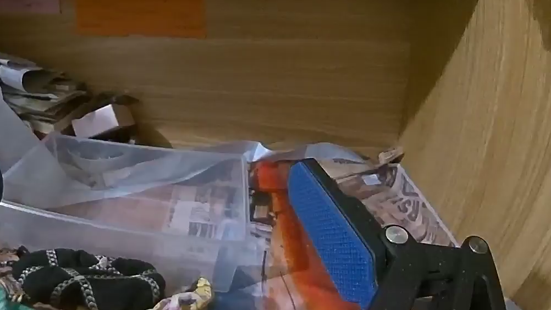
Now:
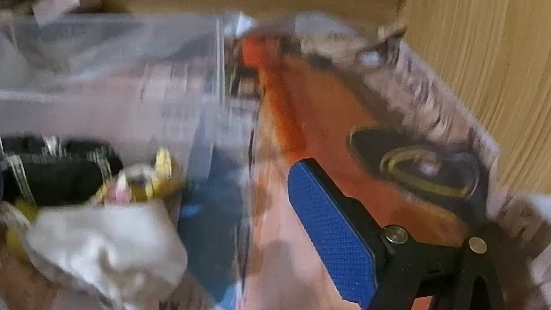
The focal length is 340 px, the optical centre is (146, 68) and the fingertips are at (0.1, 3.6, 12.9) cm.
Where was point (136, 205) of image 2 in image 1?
out of view
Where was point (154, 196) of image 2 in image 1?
out of view
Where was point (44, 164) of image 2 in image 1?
[105, 282]
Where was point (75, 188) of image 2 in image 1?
[131, 301]
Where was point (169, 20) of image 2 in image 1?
[196, 151]
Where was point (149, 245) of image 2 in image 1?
out of view
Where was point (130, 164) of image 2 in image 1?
[175, 284]
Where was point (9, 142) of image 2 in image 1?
[62, 254]
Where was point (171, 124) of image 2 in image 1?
[197, 243]
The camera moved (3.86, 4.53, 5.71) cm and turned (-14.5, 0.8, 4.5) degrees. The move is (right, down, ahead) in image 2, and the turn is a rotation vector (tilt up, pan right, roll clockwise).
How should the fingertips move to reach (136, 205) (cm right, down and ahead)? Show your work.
In image 1: out of view, so can't triangulate
Depth ≈ 16.1 cm
Right of the camera ≈ -0.5 cm
Down from the camera ≈ 6.9 cm
From the fingertips = (right, down, depth) - fingertips = (-0.5, 6.9, 16.1) - (0.1, 3.6, 12.9) = (-0.6, 3.3, 3.2) cm
Would the fingertips close on that exact spot? no
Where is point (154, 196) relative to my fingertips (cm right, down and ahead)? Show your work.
In image 1: out of view, so can't triangulate
Depth ≈ 16.9 cm
Right of the camera ≈ 0.4 cm
Down from the camera ≈ 6.7 cm
From the fingertips = (right, down, depth) - fingertips = (0.4, 6.7, 16.9) - (0.1, 3.6, 12.9) = (0.3, 3.1, 4.0) cm
Would the fingertips close on that exact spot? no
